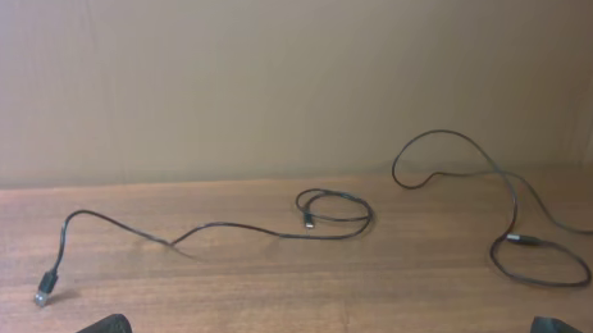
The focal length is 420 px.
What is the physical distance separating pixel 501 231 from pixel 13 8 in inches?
25.91

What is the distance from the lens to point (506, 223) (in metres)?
0.488

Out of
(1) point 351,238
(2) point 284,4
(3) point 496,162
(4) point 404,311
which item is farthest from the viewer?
(3) point 496,162

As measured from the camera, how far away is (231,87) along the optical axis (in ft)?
1.962

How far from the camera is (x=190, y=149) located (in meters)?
0.631

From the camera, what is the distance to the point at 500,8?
1.848ft

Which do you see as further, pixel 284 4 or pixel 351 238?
pixel 284 4

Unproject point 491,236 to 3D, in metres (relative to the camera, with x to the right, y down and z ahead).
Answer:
(0.229, 0.082, 0.465)

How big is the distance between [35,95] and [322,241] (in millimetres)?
439

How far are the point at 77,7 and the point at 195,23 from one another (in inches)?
5.65

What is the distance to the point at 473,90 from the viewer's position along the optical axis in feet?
1.993

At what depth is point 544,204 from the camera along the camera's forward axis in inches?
20.84

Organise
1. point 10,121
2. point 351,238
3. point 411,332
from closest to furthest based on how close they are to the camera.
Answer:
point 411,332
point 351,238
point 10,121

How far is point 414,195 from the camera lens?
56.7 cm

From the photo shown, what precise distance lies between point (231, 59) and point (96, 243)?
0.287 m

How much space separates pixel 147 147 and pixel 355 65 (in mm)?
323

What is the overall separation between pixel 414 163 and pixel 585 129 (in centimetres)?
29.0

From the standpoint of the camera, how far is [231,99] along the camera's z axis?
60.4 centimetres

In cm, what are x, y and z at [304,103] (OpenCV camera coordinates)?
(1.2, -9.2, 60.9)

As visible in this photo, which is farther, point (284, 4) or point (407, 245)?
point (284, 4)

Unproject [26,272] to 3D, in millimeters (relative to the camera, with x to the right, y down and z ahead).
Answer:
(-275, 109, 445)

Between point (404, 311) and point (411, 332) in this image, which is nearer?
point (411, 332)

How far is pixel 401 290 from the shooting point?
38.7 centimetres
